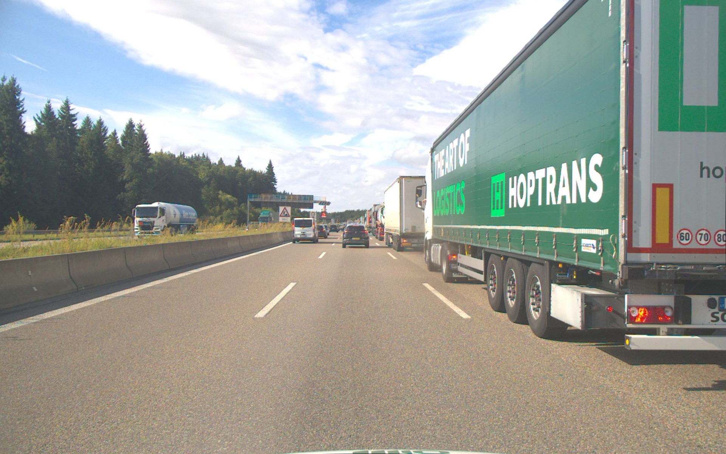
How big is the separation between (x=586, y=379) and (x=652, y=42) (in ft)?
9.78

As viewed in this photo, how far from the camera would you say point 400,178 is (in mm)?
32432

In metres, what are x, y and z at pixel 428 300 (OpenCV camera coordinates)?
(1.23, 1.52, 12.67)

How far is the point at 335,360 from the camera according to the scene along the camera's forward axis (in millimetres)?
7002

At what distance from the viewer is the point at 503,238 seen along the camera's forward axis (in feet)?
33.5

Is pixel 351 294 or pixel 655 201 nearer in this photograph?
pixel 655 201

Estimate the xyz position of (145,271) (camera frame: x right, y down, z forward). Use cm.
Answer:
(-676, 139, 1851)

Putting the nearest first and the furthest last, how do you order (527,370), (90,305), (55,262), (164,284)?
1. (527,370)
2. (90,305)
3. (55,262)
4. (164,284)

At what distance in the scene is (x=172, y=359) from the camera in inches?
275

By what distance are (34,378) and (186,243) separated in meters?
18.0

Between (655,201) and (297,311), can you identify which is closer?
(655,201)

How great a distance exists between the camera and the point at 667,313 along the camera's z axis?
224 inches

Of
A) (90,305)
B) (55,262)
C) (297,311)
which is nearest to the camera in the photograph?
(297,311)

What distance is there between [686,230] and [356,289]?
9678 mm

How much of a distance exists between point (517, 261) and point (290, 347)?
3955mm

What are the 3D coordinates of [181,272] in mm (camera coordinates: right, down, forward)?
(-5915, 1479, 19299)

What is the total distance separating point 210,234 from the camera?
3004cm

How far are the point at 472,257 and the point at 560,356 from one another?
318 inches

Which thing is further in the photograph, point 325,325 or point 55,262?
point 55,262

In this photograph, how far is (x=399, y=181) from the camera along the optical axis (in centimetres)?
3275

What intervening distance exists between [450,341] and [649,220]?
3.25 metres

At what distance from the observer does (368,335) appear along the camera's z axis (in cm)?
857

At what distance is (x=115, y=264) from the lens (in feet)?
55.0
